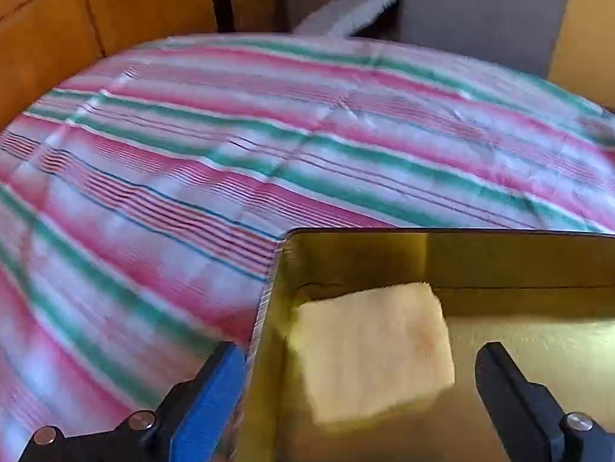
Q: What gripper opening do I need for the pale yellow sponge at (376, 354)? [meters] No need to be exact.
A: 0.07 m wide.
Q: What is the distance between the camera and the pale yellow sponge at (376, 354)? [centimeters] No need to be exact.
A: The pale yellow sponge at (376, 354) sits about 15 cm away.
